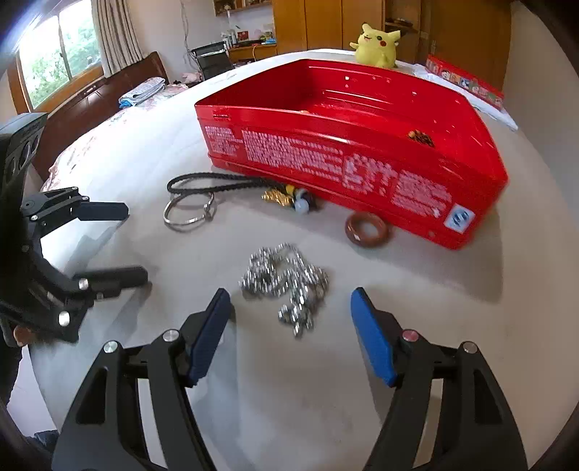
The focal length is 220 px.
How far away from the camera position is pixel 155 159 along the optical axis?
229mm

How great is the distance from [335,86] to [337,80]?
0.036 ft

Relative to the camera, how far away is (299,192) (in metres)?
0.16

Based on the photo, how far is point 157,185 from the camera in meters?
0.19

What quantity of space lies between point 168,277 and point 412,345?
5.69 inches

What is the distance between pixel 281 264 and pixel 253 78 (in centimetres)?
21.2

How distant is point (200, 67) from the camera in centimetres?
174.6

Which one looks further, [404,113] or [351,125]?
[404,113]

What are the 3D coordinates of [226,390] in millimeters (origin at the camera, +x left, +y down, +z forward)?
(33, 78, 91)

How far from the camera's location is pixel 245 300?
12.1cm

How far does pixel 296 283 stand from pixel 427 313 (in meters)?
0.08

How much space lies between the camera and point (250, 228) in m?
0.15

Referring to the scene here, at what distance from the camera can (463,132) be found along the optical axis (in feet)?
0.59

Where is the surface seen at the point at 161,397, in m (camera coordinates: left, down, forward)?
(0.037, 0.046, 0.044)

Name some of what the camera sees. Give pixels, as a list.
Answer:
- brown glossy ring (367, 228)
- heaped silver ball-link chain (286, 286)

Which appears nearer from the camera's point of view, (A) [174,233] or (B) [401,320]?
(B) [401,320]

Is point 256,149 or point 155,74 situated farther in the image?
point 155,74

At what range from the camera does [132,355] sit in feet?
0.20
